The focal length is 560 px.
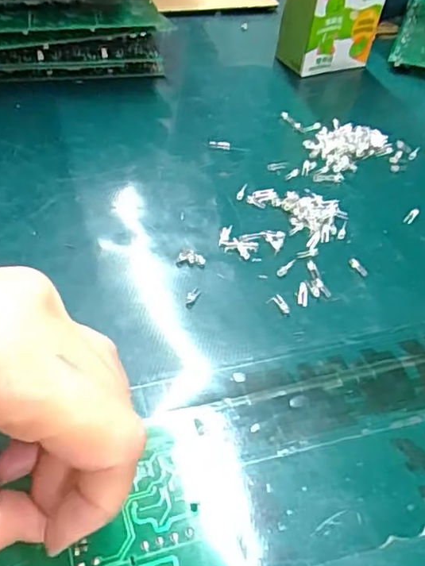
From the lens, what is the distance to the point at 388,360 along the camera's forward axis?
254 millimetres

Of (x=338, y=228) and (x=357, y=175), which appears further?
(x=357, y=175)

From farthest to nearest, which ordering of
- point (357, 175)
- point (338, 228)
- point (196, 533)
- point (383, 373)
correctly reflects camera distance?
point (357, 175) → point (338, 228) → point (383, 373) → point (196, 533)

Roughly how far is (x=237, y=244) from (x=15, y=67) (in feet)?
0.711

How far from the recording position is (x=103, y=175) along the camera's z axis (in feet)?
1.078

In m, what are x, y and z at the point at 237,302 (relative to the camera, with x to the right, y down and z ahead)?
(0.012, 0.010, 0.270)

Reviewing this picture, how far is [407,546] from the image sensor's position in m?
0.200

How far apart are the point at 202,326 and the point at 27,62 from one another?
0.806 ft

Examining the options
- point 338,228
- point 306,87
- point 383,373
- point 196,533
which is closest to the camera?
point 196,533

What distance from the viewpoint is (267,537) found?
196mm

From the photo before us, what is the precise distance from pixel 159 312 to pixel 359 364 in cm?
9.3

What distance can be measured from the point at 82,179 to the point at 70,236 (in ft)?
0.158

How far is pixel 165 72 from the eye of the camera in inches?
16.41

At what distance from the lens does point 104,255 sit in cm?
28.4

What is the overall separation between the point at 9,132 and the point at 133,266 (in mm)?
145

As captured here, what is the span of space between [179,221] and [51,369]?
18.2 centimetres

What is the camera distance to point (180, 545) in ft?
0.603

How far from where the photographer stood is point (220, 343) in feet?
0.825

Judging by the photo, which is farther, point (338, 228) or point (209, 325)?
point (338, 228)

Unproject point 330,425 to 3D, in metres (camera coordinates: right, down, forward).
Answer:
(0.048, 0.058, 0.230)

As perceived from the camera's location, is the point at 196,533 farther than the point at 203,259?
No

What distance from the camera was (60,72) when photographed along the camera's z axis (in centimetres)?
39.5

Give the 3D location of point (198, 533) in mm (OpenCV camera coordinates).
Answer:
(-5, 86, 190)
